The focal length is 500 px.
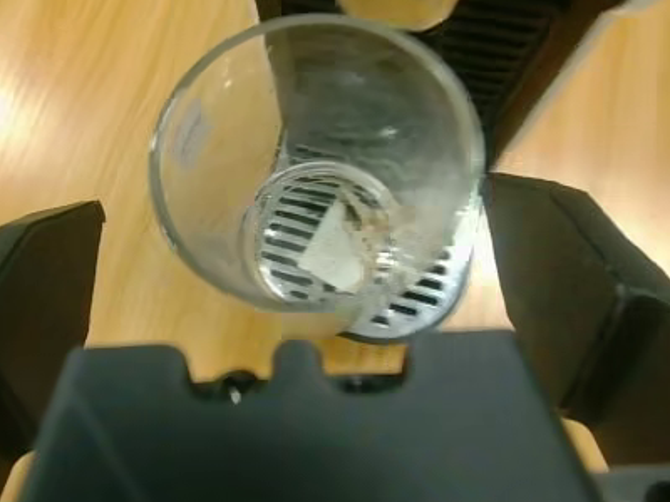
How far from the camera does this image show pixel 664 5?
0.245m

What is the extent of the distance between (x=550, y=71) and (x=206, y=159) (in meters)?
0.093

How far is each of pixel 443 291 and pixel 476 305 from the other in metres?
0.032

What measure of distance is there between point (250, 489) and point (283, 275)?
0.141 metres

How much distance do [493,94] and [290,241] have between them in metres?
0.086

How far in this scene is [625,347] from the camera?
0.081 metres

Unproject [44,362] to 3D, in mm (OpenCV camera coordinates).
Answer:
(-53, 20, 87)

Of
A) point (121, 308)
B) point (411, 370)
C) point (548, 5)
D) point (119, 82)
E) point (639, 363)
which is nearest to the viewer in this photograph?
point (411, 370)

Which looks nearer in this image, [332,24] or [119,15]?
[332,24]

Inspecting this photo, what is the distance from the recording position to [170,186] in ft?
0.362

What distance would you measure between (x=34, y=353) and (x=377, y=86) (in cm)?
10.2

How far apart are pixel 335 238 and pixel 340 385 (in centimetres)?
13.5

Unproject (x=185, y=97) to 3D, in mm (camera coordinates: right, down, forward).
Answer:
(-35, -36, 112)

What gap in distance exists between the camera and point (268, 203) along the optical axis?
0.627ft

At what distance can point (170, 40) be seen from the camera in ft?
0.803

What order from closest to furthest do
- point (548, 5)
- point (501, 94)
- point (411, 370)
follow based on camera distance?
point (411, 370) < point (548, 5) < point (501, 94)

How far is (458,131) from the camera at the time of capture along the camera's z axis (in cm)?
11.6

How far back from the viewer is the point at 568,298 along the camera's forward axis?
9.1 centimetres

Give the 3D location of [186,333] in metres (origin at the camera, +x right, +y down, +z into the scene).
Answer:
(-0.062, 0.035, 0.206)

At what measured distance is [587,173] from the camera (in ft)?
0.732

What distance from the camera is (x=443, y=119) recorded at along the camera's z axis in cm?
12.1

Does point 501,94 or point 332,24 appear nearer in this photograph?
point 332,24

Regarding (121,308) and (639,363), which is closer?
(639,363)
